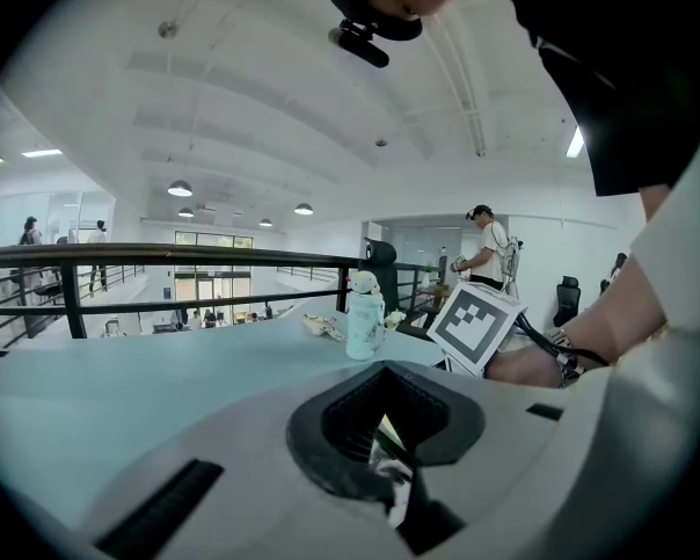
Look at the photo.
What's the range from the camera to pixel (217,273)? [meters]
Estimated at 5.134 m.
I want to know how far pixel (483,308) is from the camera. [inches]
Looks like 5.4 in.
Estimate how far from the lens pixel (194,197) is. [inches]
Its depth is about 161.3 in.
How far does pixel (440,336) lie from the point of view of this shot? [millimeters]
Its depth is about 160 mm.
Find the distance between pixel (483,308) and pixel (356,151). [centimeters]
My estimate is 458.9 cm.
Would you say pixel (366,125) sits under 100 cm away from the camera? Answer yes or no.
No
